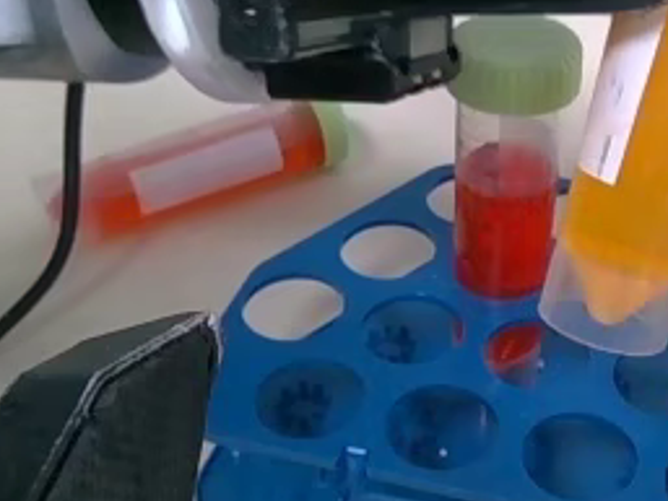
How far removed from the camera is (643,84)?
0.567 feet

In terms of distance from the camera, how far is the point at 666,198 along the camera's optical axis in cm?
18.1

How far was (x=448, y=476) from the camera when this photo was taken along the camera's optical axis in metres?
0.24

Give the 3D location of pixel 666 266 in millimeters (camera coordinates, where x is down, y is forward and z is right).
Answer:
(3, 190, 63)

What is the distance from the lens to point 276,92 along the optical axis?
0.684 ft

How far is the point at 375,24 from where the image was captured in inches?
7.49

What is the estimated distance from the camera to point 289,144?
1.282ft

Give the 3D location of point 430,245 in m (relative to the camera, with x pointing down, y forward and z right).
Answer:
(-0.001, 0.316, 0.030)

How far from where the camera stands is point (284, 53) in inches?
7.16

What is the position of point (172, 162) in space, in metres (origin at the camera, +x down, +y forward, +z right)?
(-0.031, 0.375, -0.056)

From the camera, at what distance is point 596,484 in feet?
0.78

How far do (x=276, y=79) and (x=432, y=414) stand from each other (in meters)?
0.10

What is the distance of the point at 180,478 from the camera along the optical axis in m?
0.09

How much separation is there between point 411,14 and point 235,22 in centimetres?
3.1

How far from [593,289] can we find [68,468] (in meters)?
0.15
